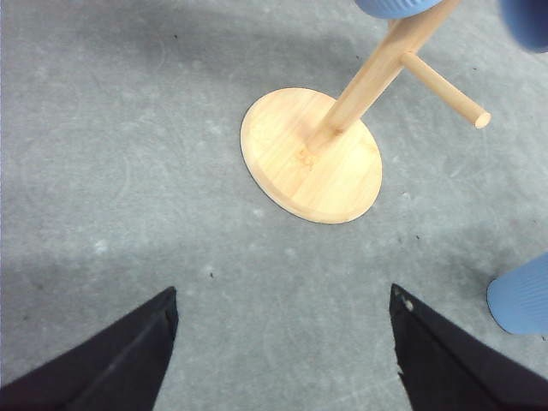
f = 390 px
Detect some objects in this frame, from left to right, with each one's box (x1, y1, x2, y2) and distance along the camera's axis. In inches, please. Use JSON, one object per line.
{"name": "wooden mug rack", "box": [241, 0, 491, 223], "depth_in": 14.7}
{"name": "blue cup", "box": [487, 253, 548, 335], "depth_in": 14.4}

